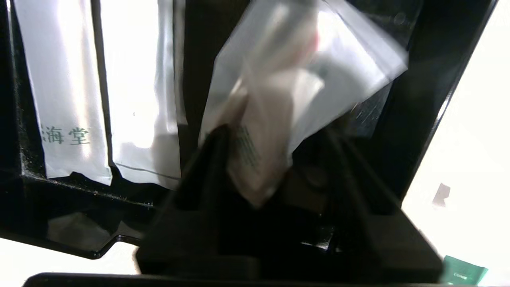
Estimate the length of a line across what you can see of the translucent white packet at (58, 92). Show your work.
Actual size ≈ 3.3 cm
Endpoints: (33, 96), (98, 88)
Apparent size = √((98 − 33)² + (96 − 88)²) = 65 px
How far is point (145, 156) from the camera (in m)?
0.14
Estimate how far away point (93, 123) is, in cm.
13.0
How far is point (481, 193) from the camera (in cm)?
15.3
